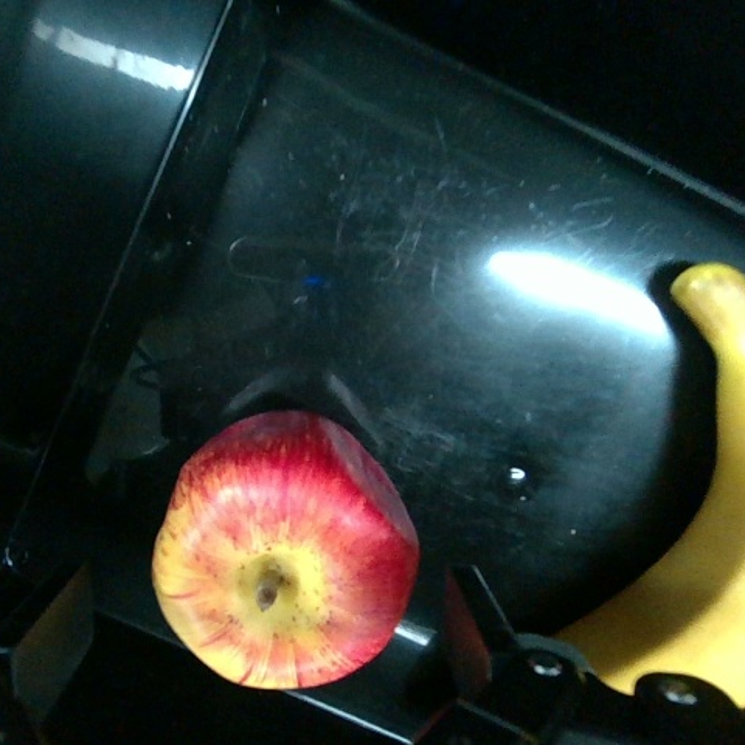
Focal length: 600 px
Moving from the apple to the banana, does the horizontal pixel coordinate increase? yes
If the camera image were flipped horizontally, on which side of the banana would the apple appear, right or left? right
